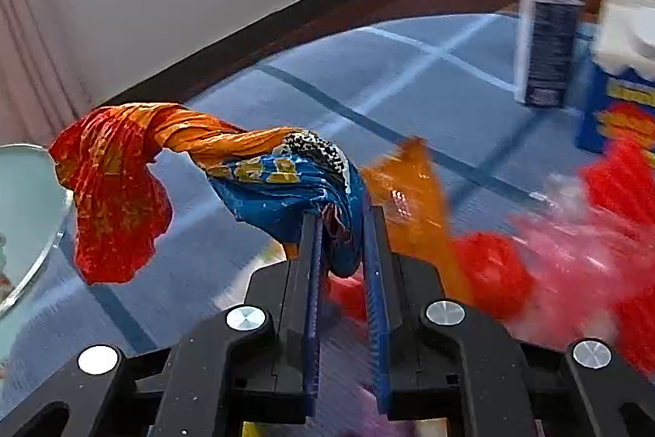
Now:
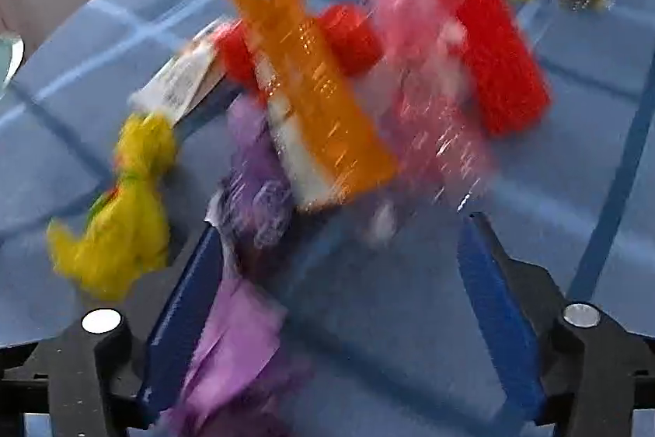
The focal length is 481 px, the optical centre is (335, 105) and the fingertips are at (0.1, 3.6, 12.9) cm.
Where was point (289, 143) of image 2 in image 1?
out of view
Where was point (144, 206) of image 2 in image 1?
out of view
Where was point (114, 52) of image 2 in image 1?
[192, 217]
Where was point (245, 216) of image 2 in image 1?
out of view
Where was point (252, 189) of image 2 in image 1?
out of view
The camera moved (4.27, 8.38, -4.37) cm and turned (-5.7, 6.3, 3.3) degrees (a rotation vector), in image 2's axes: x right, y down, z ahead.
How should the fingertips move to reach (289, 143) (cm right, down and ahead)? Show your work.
In image 1: out of view, so can't triangulate
Estimated depth ≈ 18.5 cm
Right of the camera = (x - centre x) * depth / focal length = (289 - 335) * 18.5 / 481 = -1.8 cm
Down from the camera = (y - centre y) * depth / focal length = (143 - 105) * 18.5 / 481 = 1.5 cm
Offset = (right, down, depth) - fingertips = (-1.8, 1.5, 18.5) - (0.1, 3.6, 12.9) = (-1.9, -2.1, 5.6) cm
Would the fingertips close on that exact spot? no
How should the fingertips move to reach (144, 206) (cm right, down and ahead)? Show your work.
In image 1: out of view, so can't triangulate
Estimated depth ≈ 18.3 cm
Right of the camera ≈ -7.8 cm
Down from the camera ≈ 4.1 cm
Offset = (right, down, depth) - fingertips = (-7.8, 4.1, 18.3) - (0.1, 3.6, 12.9) = (-7.9, 0.5, 5.4) cm
Would the fingertips close on that exact spot? no
